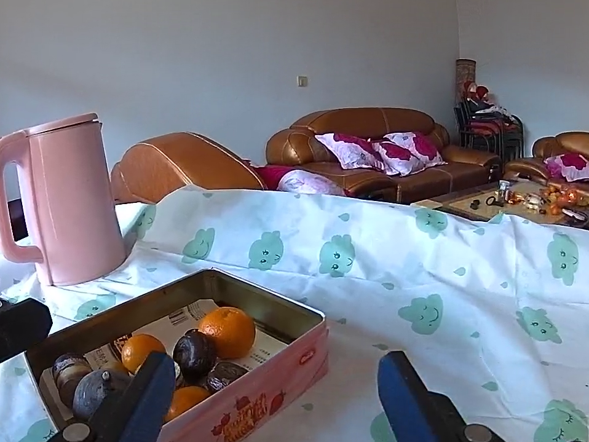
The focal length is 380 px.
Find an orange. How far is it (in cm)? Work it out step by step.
Location: (230, 327)
Opposite edges: (214, 310), (247, 354)
Span in the image = √((247 − 214)² + (354 − 310)²) = 55 px
Actual span ≈ 4.4 cm
Depth = focal length × actual span ÷ span in the image = 380 × 4.4 ÷ 55 = 30.4 cm
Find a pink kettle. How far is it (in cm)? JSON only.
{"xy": [59, 158], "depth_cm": 39.8}
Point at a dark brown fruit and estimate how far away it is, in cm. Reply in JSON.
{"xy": [196, 350], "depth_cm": 27.0}
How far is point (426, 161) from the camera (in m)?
2.837
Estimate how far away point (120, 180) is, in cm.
183.1
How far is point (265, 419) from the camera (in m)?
0.238
